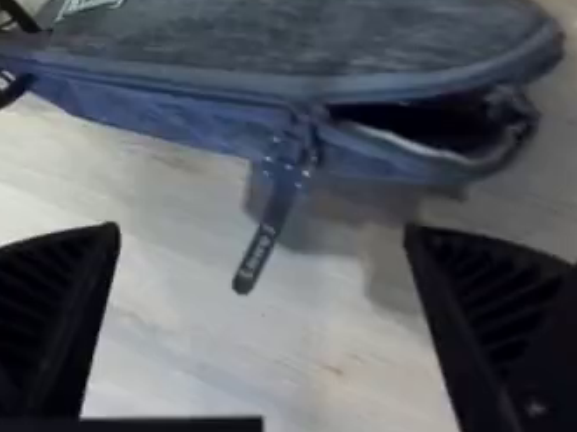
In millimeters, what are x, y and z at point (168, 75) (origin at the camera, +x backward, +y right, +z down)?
(-213, -41, -48)

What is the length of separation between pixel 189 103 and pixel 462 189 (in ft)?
0.44

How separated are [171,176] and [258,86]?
13.9 cm

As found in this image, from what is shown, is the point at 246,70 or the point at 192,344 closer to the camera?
the point at 246,70

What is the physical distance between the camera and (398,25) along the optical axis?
208 mm

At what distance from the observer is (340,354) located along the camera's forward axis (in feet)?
1.07

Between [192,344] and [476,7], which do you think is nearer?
[476,7]

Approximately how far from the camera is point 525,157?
0.27 meters

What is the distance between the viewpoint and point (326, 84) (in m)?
0.20

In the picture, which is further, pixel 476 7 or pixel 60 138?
pixel 60 138

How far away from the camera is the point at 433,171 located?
8.25 inches

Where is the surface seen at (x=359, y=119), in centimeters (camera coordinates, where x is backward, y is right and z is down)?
(-21.1, 2.3, -3.2)

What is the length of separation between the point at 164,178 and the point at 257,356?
107mm

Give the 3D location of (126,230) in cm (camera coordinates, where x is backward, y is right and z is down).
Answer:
(-35.0, -9.0, 0.8)

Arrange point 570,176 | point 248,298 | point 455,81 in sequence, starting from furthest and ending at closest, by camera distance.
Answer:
point 248,298
point 570,176
point 455,81

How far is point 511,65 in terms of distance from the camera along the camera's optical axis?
0.656 ft

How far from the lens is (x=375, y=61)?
20.1 centimetres

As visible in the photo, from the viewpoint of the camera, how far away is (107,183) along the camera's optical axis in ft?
1.14

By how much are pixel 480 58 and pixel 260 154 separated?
8.0 centimetres

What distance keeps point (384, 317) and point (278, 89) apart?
0.15 m

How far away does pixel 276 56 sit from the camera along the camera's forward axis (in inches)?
8.16

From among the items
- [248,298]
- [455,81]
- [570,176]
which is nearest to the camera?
[455,81]

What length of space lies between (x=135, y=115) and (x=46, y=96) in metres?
0.06
